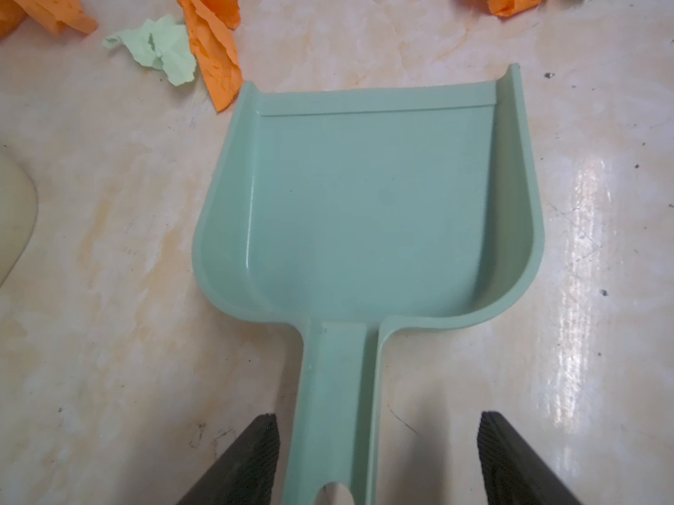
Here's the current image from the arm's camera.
Input: Teleop check — nudging the hand 0.036m forward, would it still be short of the teal plastic dustpan?
Output: yes
Input: With a tolerance of 0.022m, is the gripper pointed at the teal plastic dustpan?
Output: no
